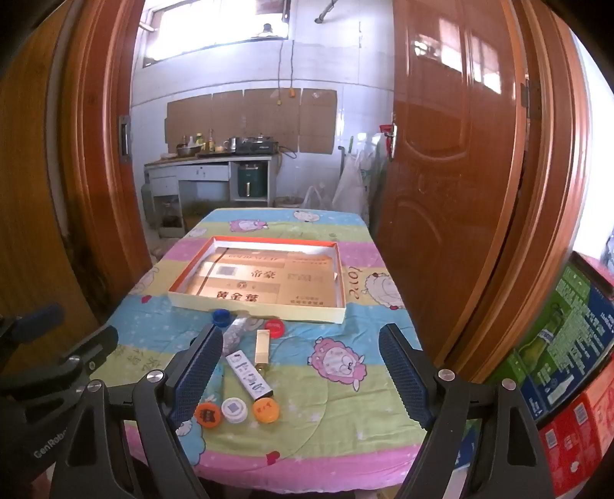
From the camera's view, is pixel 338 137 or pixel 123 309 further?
pixel 338 137

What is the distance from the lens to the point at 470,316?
0.537m

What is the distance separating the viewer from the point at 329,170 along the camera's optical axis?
7.107 ft

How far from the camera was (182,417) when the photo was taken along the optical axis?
0.205 ft

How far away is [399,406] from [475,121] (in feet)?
2.190

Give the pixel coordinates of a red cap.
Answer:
(276, 328)

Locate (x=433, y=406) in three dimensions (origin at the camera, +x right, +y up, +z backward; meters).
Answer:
(0.044, -0.048, -0.059)

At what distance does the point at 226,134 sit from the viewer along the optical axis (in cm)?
202.5

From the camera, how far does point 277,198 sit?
2.219m

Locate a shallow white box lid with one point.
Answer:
(261, 309)

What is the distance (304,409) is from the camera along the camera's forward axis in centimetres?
23.6

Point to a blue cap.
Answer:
(221,317)

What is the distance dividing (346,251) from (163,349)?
1.490ft

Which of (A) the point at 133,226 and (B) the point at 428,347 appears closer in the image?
(A) the point at 133,226

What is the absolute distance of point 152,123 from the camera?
1.917 m

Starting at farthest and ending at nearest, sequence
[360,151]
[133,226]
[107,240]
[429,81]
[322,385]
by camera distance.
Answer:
[360,151], [429,81], [133,226], [107,240], [322,385]

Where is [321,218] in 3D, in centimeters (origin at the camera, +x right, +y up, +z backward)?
(6.2, 14.3, -76.8)

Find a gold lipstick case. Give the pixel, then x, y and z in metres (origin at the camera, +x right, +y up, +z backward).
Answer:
(262,347), at (-0.053, -0.112, -0.295)

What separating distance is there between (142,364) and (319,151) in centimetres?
223.7

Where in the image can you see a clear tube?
[235, 336]

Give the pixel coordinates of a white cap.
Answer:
(233,409)

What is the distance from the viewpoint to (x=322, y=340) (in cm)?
33.2

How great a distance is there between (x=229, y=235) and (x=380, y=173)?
1477 mm
